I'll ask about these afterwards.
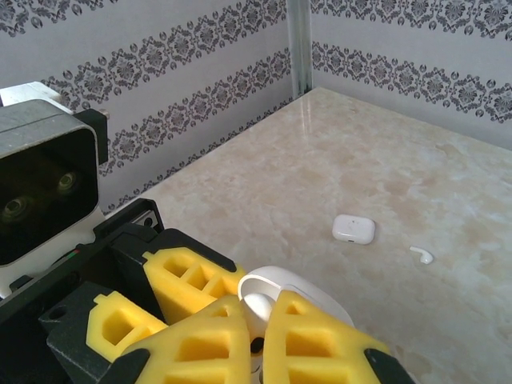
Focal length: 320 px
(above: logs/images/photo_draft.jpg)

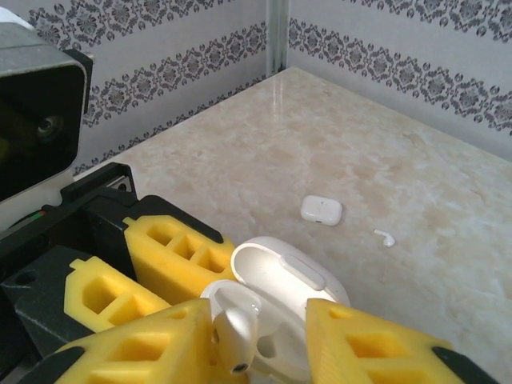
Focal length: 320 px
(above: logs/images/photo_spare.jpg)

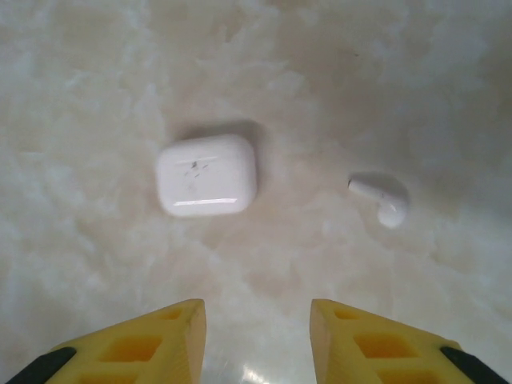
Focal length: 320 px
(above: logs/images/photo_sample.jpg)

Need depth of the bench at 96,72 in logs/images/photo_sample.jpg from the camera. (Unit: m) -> roughly 0.218 m
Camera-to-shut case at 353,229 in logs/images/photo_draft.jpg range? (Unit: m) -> roughly 0.459 m
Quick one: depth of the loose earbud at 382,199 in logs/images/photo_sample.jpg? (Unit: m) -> roughly 0.168 m
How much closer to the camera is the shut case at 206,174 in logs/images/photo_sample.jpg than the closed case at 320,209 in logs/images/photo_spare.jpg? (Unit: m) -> 0.289 m
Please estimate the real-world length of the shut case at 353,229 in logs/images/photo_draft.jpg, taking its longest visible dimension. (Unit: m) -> roughly 0.059 m
